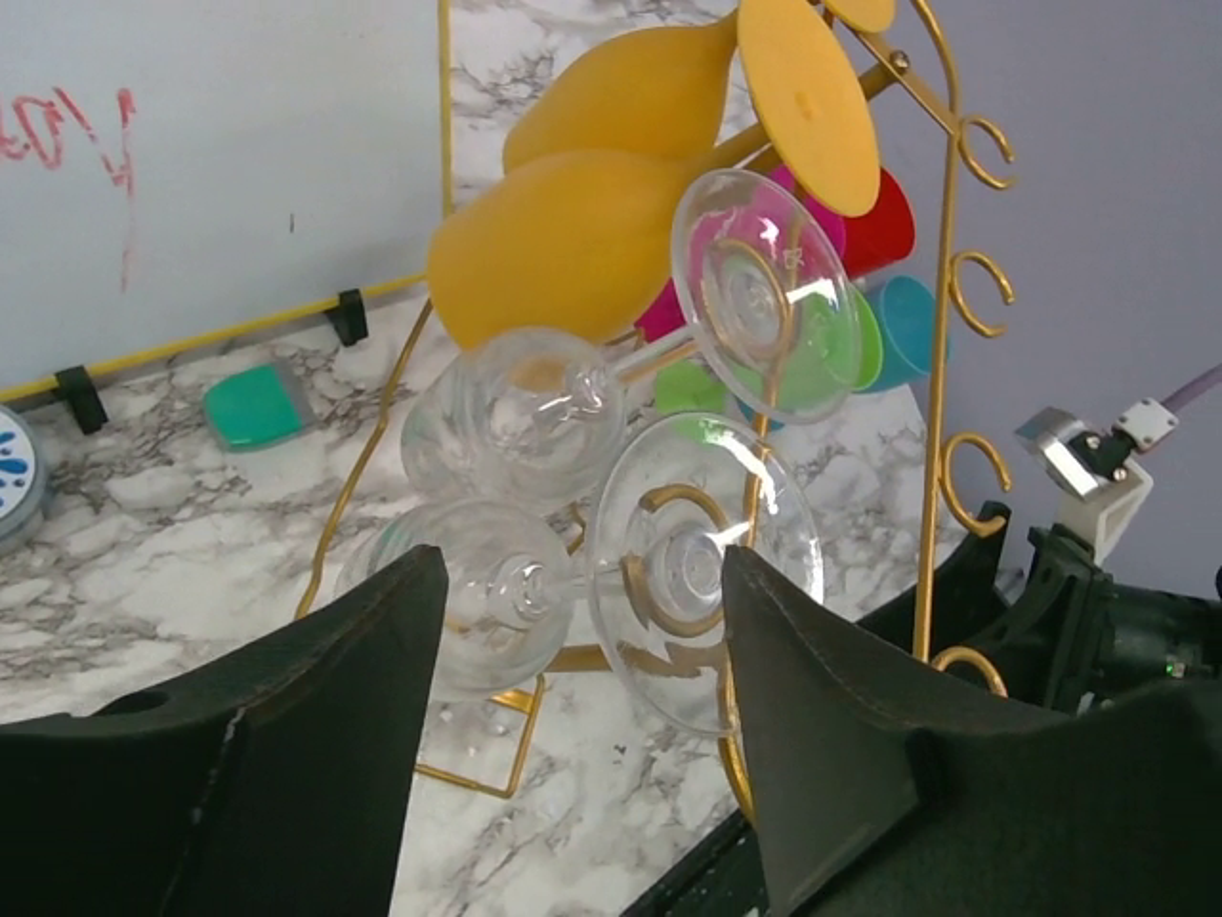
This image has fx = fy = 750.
What distance separates the green eraser at 256,409 from the camera?
423mm

The green eraser at 256,409 — how wide is it in reality?
53mm

